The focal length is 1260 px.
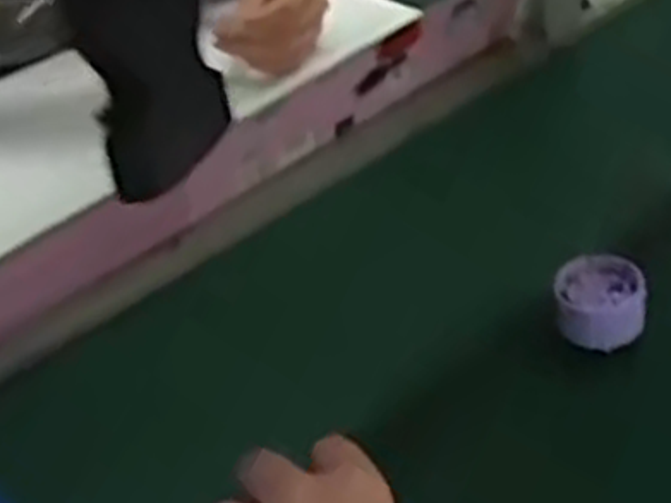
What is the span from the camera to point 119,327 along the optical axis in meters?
0.717

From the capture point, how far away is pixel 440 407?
2.195 feet

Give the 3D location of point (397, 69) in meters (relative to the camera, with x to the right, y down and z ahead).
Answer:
(0.043, -0.125, 0.864)

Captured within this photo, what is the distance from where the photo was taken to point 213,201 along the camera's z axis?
2.559 feet

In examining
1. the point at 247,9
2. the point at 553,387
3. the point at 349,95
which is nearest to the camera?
the point at 553,387

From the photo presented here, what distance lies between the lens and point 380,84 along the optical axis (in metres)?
0.858

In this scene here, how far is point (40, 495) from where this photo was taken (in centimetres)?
70.7

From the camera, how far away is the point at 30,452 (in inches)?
27.98

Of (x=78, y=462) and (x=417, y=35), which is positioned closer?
(x=78, y=462)

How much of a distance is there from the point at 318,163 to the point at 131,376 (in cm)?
22.0

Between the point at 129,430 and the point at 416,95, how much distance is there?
1.087ft

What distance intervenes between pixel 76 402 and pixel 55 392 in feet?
0.045

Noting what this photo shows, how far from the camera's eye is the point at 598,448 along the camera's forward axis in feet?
2.138

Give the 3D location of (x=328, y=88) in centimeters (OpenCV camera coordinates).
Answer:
(-0.4, -10.7, 82.5)

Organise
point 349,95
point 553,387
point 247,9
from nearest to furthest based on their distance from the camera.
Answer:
point 553,387 → point 349,95 → point 247,9

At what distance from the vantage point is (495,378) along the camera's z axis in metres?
0.659

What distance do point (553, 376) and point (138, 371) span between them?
0.745 feet

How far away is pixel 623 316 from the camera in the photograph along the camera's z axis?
2.110ft

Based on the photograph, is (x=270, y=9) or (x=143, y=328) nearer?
(x=143, y=328)

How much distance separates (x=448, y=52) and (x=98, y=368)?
1.137 feet

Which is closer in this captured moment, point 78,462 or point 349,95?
point 78,462

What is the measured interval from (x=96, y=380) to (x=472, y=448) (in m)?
0.211

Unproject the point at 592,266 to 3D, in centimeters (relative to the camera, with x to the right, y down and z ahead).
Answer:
(13.8, 0.9, 66.9)
